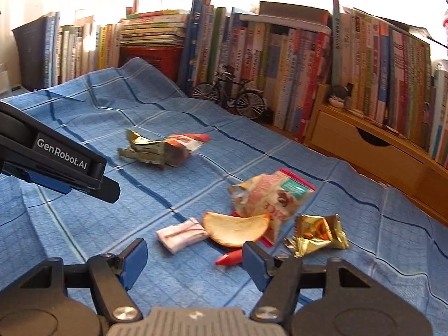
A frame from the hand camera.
The breadth of the small pink-white packet @ x=181, y=234 is about 2.4 cm.
A string stretched from the small model bicycle @ x=229, y=94 to the red scrap @ x=229, y=257 would measure 44.1 cm.
Of the small model bicycle @ x=229, y=94 and the small pink-white packet @ x=181, y=234, the one sitting further away is the small model bicycle.
